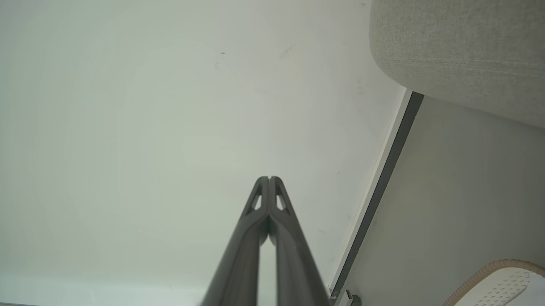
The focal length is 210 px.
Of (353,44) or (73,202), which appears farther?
(73,202)

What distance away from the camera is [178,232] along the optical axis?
823mm

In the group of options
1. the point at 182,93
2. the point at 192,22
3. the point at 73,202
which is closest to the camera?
the point at 192,22

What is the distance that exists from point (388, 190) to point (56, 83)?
43.06 inches

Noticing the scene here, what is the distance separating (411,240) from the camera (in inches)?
24.80

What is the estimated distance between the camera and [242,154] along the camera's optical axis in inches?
26.64

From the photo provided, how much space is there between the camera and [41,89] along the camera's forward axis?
0.54 metres

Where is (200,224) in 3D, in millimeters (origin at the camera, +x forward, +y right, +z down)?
(809, -276, 215)

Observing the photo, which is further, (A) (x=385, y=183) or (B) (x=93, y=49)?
(A) (x=385, y=183)

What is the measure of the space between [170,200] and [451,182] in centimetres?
86.2

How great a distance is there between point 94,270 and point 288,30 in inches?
48.39

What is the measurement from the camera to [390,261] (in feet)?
2.36

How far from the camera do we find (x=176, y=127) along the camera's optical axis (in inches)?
24.52

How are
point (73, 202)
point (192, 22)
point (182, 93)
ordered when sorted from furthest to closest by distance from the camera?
point (73, 202)
point (182, 93)
point (192, 22)

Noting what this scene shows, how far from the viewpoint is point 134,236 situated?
2.686 feet

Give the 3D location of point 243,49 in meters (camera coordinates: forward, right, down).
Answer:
(0.532, -0.071, -0.309)

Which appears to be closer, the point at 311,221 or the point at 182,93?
the point at 182,93

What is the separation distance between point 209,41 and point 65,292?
1.36 metres

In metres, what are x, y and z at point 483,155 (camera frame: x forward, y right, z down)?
(0.436, 0.471, -0.030)

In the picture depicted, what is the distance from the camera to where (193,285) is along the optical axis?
0.99 m

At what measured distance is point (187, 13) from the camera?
19.18 inches

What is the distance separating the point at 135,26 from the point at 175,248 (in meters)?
0.78

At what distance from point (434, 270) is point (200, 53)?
2.781ft
